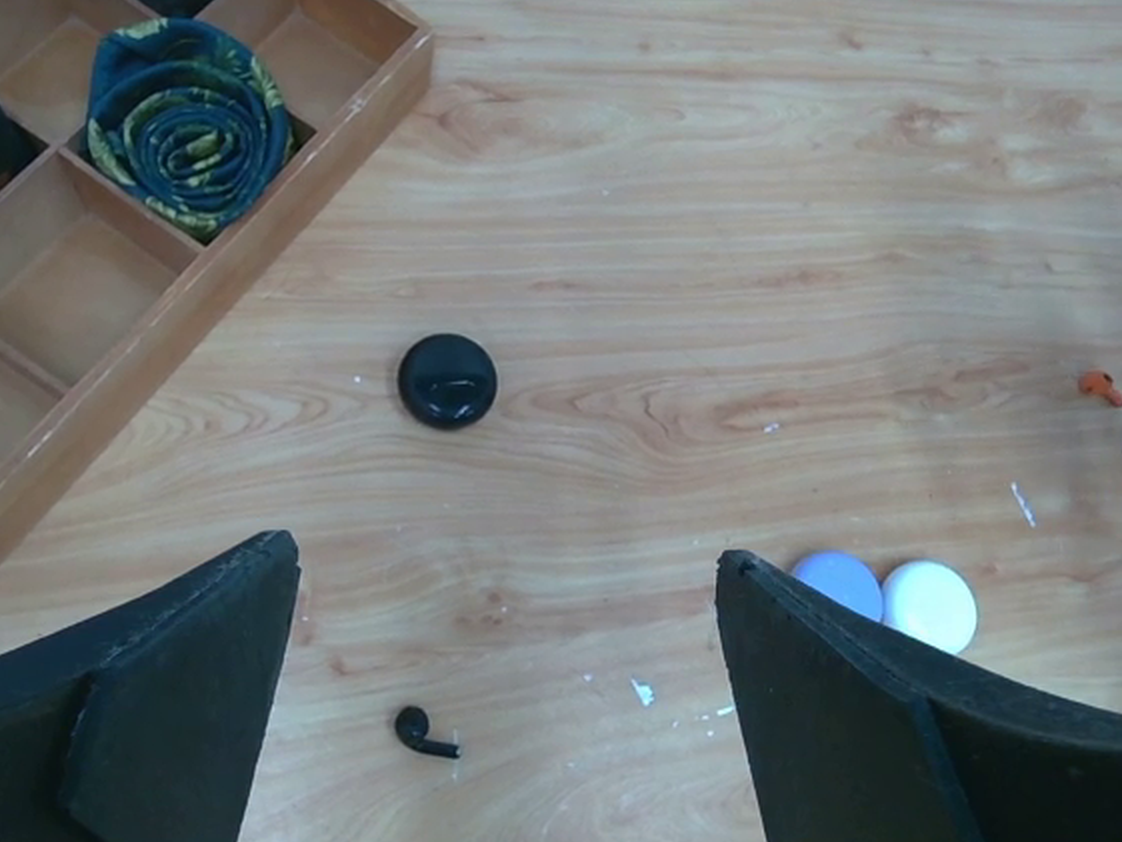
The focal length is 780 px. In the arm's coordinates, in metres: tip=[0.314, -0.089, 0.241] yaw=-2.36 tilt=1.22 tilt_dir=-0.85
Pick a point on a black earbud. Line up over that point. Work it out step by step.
Black earbud: at (413, 725)
Spot straight below the gripper: (424, 661)
Error right in the picture ~ -0.004 m
Error up in the picture ~ -0.028 m
Picture right, in the arm's axes = (cos(yaw), sin(yaw)) = (cos(-2.36), sin(-2.36)) = (-0.710, -0.704)
Picture up, in the arm's axes = (-sin(yaw), cos(yaw)) = (0.704, -0.710)
Move = error right * picture right + error up * picture up = -0.004 * (-0.710, -0.704) + (-0.028) * (0.704, -0.710) = (-0.017, 0.023) m
New position = tip + move = (0.314, -0.089) + (-0.017, 0.023) = (0.297, -0.066) m
Distance to move = sqrt((-0.017)**2 + 0.023**2) = 0.029 m
Lined up before the move (within 0.02 m)? 0.029 >= 0.02, so no
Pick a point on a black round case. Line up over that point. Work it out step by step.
Black round case: at (447, 381)
Spot straight below the gripper: (424, 661)
Error right in the picture ~ 0.001 m
Error up in the picture ~ 0.130 m
Picture right, in the arm's axes = (cos(yaw), sin(yaw)) = (cos(-2.36), sin(-2.36)) = (-0.710, -0.704)
Picture up, in the arm's axes = (-sin(yaw), cos(yaw)) = (0.704, -0.710)
Move = error right * picture right + error up * picture up = 0.001 * (-0.710, -0.704) + 0.130 * (0.704, -0.710) = (0.091, -0.093) m
New position = tip + move = (0.314, -0.089) + (0.091, -0.093) = (0.405, -0.182) m
Distance to move = sqrt(0.091**2 + (-0.093)**2) = 0.130 m
Lined up before the move (within 0.02 m)? 0.130 >= 0.02, so no
